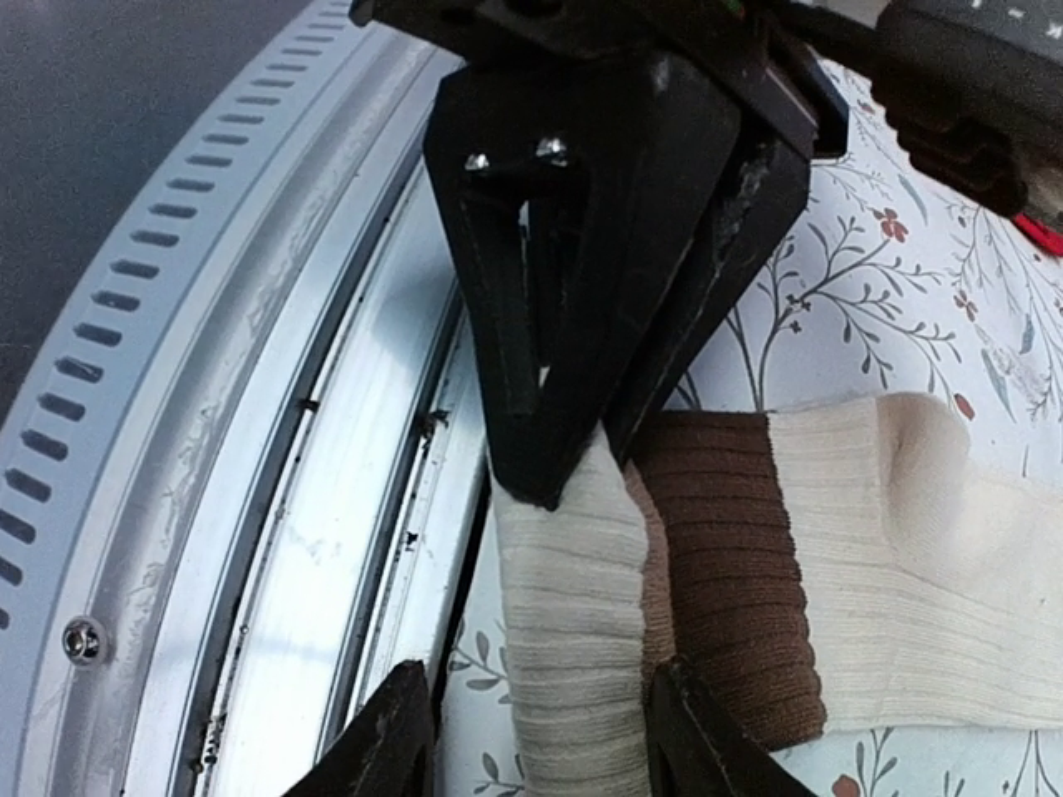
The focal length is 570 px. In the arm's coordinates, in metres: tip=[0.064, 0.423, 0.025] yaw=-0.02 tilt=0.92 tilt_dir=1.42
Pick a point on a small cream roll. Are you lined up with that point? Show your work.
Small cream roll: at (573, 616)
Going straight down, the gripper lands at: (541, 684)
Gap right in the image ≈ 0.005 m
Gap up in the image ≈ 0.012 m
Image right, in the arm's axes = (cos(yaw), sin(yaw)) = (cos(-0.02), sin(-0.02)) = (1.000, -0.020)
Image up, in the arm's axes = (-sin(yaw), cos(yaw)) = (0.020, 1.000)
Move = gap right × image right + gap up × image up = 0.005 × (1.000, -0.020) + 0.012 × (0.020, 1.000) = (0.005, 0.012) m
New position = tip + move = (0.064, 0.423) + (0.005, 0.012) = (0.069, 0.435) m
Length of the move = √(0.005² + 0.012²) = 0.013 m
Lined up (within 0.02 m)? 0.013 < 0.02, so yes
